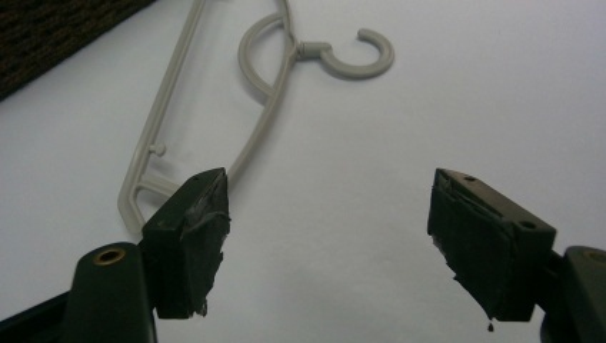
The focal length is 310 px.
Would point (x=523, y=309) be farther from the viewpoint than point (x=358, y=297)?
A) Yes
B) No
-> B
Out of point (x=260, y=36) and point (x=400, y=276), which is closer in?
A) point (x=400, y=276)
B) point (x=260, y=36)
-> A
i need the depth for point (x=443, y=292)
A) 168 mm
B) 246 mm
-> A
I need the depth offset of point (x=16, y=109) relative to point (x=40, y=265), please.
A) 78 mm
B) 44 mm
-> A
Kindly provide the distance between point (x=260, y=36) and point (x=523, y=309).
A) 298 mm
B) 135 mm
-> A
